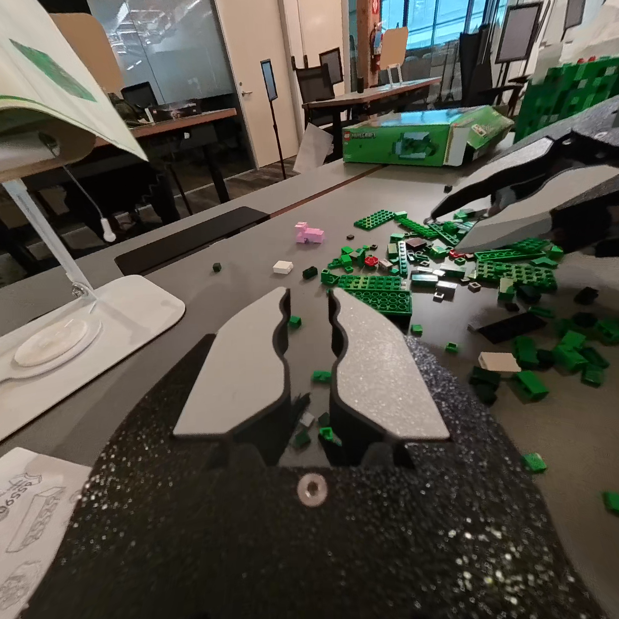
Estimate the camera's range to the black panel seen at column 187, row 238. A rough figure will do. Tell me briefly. Roughly 45 centimeters.
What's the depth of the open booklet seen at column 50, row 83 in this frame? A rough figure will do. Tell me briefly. Somewhere near 21 centimeters.
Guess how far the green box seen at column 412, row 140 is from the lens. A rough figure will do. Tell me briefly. The depth is 56 centimeters.
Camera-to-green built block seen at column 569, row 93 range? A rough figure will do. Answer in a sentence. The camera is 33 centimeters from the green built block seen at column 569, row 93.
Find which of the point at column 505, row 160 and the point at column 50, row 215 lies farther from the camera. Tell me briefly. The point at column 50, row 215, I'd say.
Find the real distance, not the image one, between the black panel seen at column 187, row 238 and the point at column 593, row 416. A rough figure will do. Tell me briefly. About 52 centimeters.
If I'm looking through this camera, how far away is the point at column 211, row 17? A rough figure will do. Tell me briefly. About 296 centimeters from the camera.
